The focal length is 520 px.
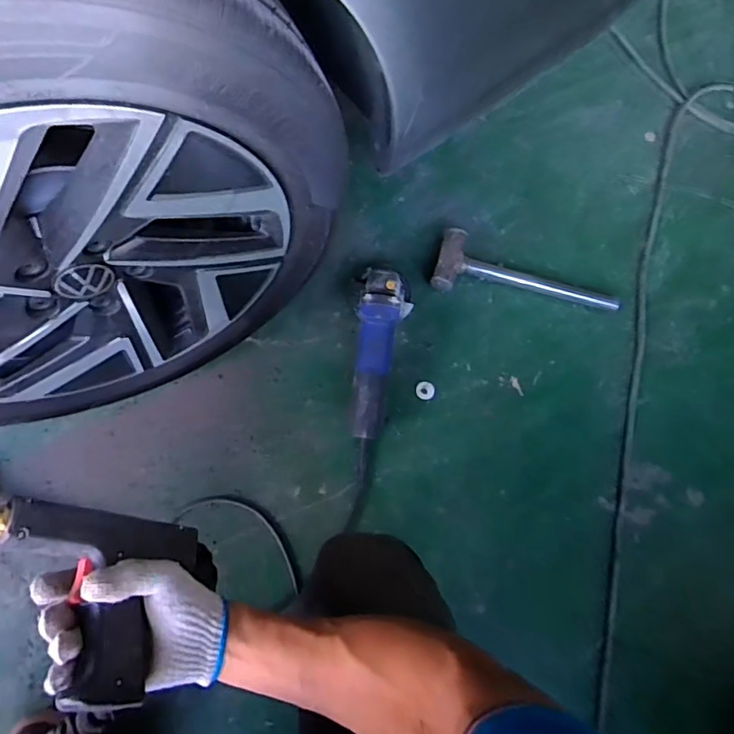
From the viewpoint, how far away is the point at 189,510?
0.785 m

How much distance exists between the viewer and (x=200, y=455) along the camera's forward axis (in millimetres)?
818

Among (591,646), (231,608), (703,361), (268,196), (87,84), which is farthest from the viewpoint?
(703,361)

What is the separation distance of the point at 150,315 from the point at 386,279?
0.353 meters

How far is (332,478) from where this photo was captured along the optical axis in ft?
2.647

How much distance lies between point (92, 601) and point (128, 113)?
1.234ft

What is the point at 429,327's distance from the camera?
877mm

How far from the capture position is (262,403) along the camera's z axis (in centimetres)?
83.8

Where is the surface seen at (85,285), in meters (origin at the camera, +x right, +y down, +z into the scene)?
(-0.304, -0.087, 0.566)

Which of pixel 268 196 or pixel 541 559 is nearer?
pixel 268 196

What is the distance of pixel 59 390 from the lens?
2.299ft

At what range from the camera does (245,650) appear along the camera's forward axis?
441 millimetres

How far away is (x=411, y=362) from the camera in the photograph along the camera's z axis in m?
0.863

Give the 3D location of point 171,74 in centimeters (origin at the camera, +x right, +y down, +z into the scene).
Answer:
(-13.9, -20.8, 37.3)

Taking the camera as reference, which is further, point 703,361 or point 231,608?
point 703,361

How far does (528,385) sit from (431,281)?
0.235m

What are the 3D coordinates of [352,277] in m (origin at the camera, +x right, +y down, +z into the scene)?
(-0.024, -0.154, 0.903)

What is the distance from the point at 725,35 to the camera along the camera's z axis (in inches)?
41.54

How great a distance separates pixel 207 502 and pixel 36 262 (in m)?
0.422

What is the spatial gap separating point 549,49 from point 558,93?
1.584ft

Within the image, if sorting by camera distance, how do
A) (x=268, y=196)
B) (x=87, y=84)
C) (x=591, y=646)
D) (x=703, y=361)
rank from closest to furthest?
(x=87, y=84)
(x=268, y=196)
(x=591, y=646)
(x=703, y=361)

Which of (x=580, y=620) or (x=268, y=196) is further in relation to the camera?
(x=580, y=620)

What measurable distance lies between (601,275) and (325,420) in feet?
1.759
